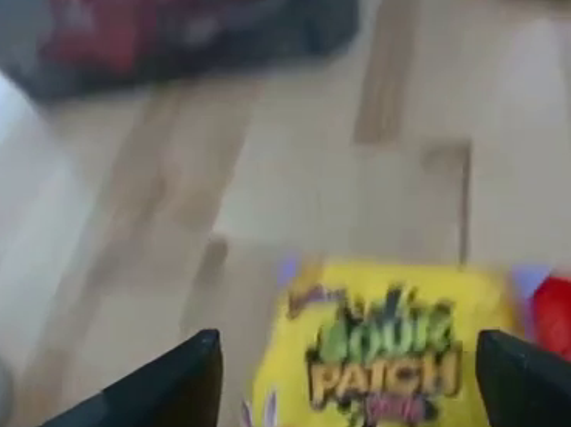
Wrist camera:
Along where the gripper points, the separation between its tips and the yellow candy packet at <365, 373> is 0.4 inches.
